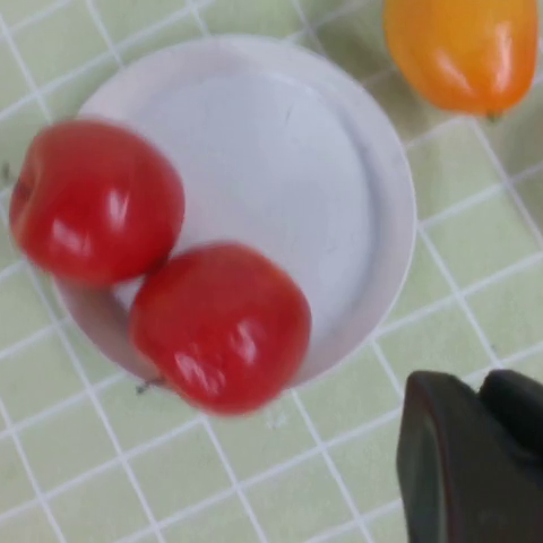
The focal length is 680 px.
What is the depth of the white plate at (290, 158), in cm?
34.7
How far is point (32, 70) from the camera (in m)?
0.39
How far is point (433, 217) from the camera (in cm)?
34.8
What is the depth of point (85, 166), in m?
0.29
